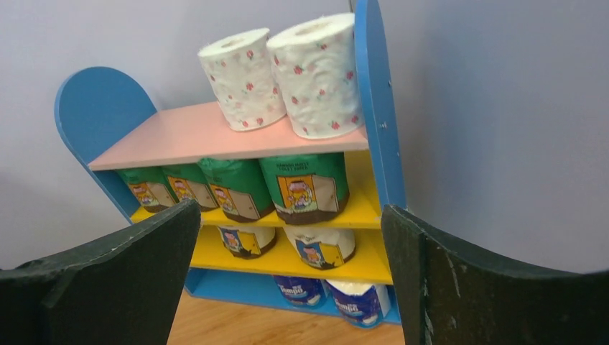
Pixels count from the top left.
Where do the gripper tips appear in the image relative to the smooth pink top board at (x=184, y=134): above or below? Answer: Below
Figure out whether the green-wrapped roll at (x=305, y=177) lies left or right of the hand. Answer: Right
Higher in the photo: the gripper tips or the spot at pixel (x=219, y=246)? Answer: The gripper tips
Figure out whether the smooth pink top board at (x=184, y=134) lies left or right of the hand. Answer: Left
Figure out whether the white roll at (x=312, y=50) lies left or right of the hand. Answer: Right
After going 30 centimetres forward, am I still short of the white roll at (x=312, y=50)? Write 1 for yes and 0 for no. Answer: 0
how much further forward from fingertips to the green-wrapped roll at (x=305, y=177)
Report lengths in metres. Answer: 0.164 metres
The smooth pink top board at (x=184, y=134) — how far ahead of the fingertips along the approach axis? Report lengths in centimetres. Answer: 29.0 centimetres
